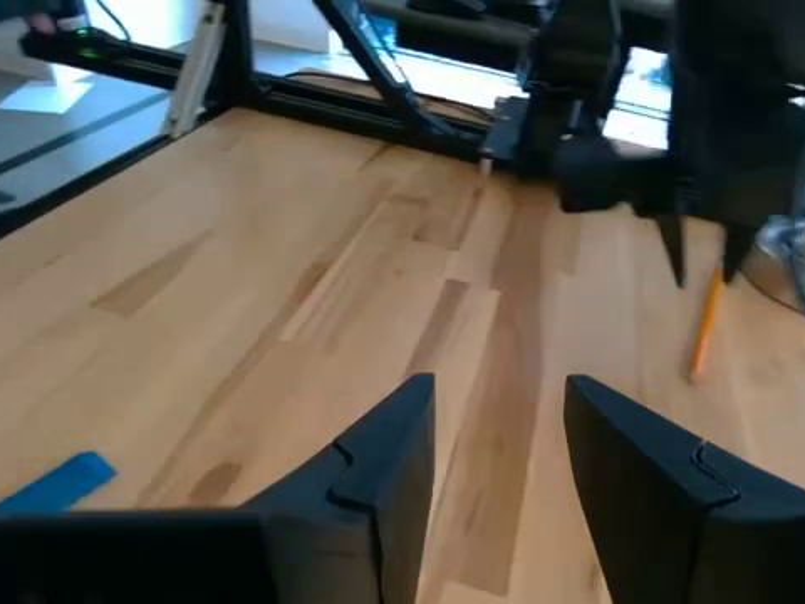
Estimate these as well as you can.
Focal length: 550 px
Prompt: If a pointer landed on the blue eraser at x=86, y=472 when it was meant for the pencil at x=701, y=351, which direction would correct it, right or left?
[A] right [B] left
Response: A

Prompt: Tap the pencil at x=701, y=351 on its left side, camera view. Does the pencil at x=701, y=351 end up farther or closer, relative to the blue eraser at x=86, y=472?
[A] closer [B] farther
Response: B

Prompt: Cutting a taut straight cable from the camera to each object, which object, the blue eraser at x=86, y=472 or the pencil at x=701, y=351, gets the longer cable?
[A] the blue eraser [B] the pencil
Response: B

